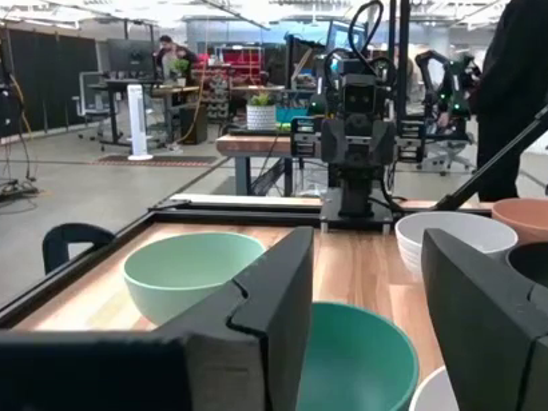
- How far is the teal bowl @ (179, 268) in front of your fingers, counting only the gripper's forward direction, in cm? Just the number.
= 33.9
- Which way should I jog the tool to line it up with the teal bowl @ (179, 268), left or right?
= left
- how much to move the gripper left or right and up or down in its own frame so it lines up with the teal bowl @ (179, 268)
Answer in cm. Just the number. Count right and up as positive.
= -19.4, -22.0
